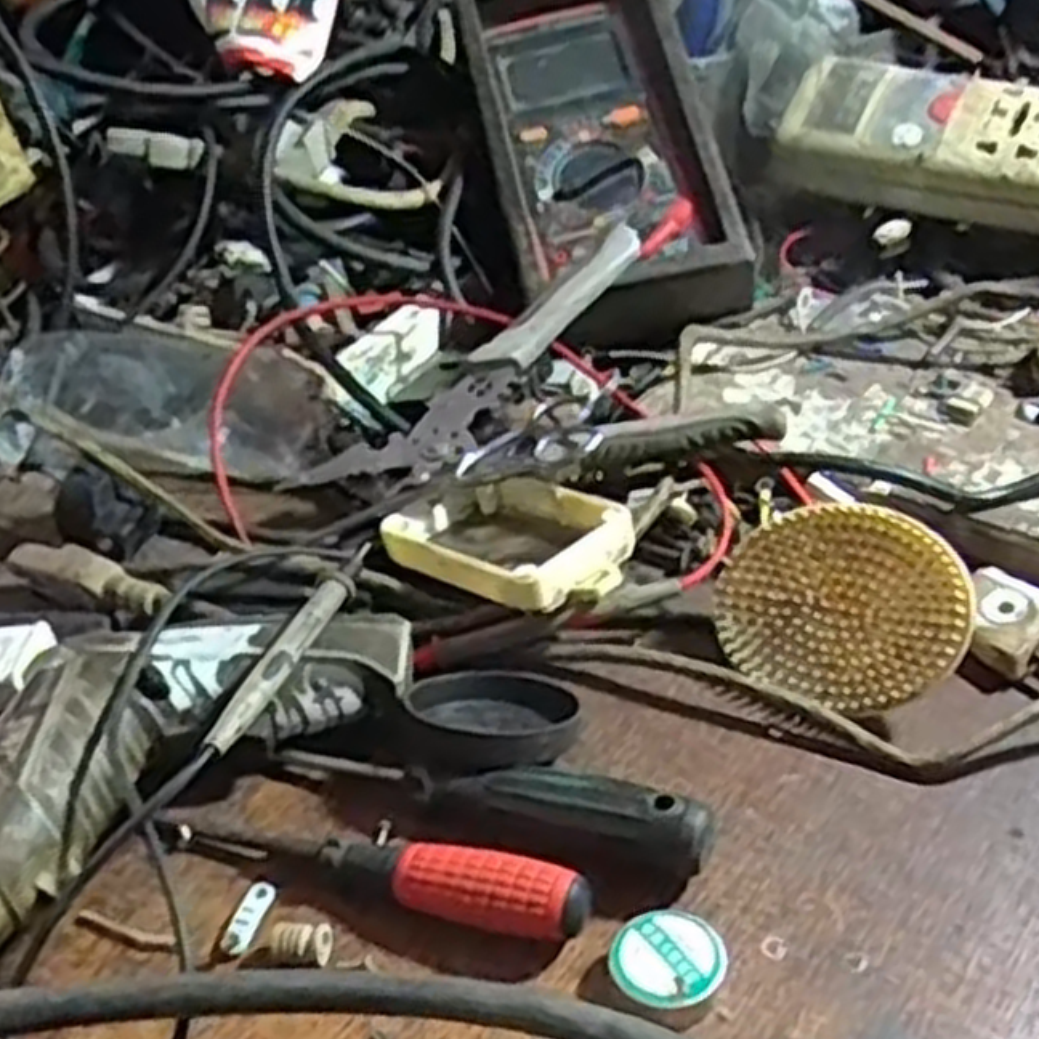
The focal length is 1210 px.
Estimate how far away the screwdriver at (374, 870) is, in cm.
37.3
